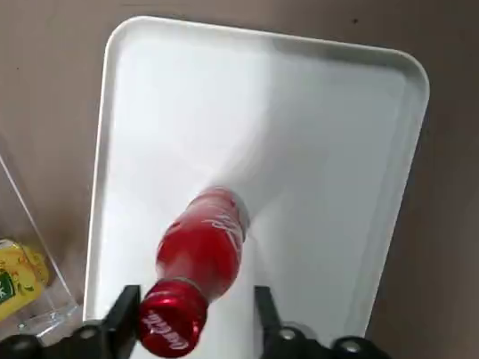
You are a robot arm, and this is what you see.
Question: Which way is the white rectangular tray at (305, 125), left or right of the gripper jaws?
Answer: right

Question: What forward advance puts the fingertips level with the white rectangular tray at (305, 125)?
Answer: 0.153 m

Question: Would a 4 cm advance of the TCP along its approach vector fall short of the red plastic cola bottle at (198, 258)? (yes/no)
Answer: no

